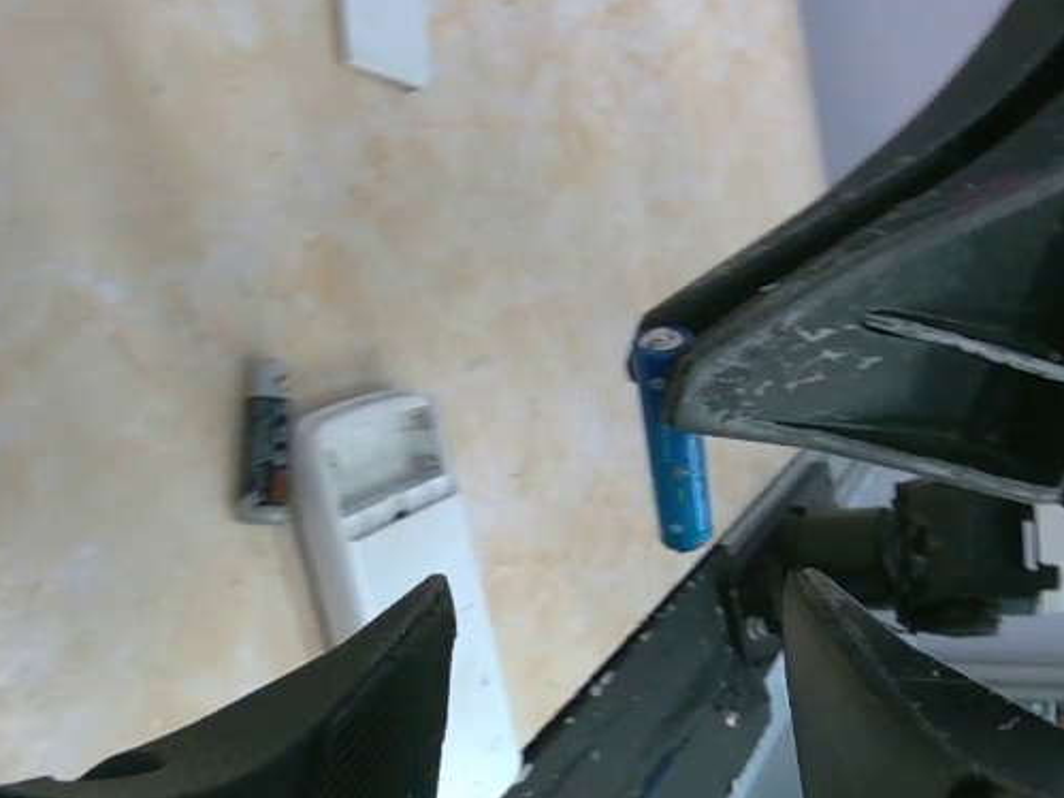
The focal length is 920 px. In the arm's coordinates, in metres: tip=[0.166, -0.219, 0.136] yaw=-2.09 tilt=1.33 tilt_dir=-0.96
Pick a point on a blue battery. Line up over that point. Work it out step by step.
Blue battery: at (674, 451)
Spot straight below the gripper: (149, 613)
Offset right in the picture ≈ 0.007 m
Offset up in the picture ≈ 0.025 m
Picture right, in the arm's axes = (cos(yaw), sin(yaw)) = (cos(-2.09), sin(-2.09)) = (-0.496, -0.868)
Picture up, in the arm's axes = (-sin(yaw), cos(yaw)) = (0.868, -0.496)
Move = offset right · picture right + offset up · picture up = 0.007 · (-0.496, -0.868) + 0.025 · (0.868, -0.496) = (0.018, -0.018) m
New position = tip + move = (0.166, -0.219) + (0.018, -0.018) = (0.184, -0.237) m
Distance to move = √(0.018² + (-0.018)²) = 0.025 m
Lined up before moving (within 0.02 m)? 0.025 ≥ 0.02, so no
